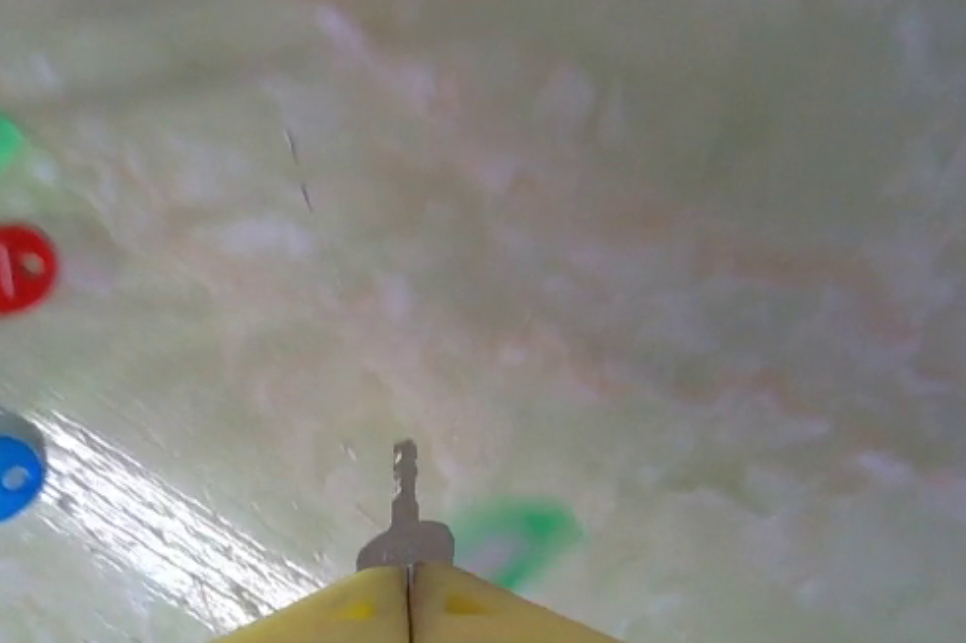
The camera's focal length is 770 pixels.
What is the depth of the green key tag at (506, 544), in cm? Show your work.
Actual size: about 2.9 cm
Endpoints: (457, 544), (571, 544)
Apparent size = 571 - 457 = 114 px
Depth = focal length * actual size / apparent size = 770 * 2.9 / 114 = 19.6 cm
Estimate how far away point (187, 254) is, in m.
0.193
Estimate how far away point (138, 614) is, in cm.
19.7
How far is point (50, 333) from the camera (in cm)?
19.3
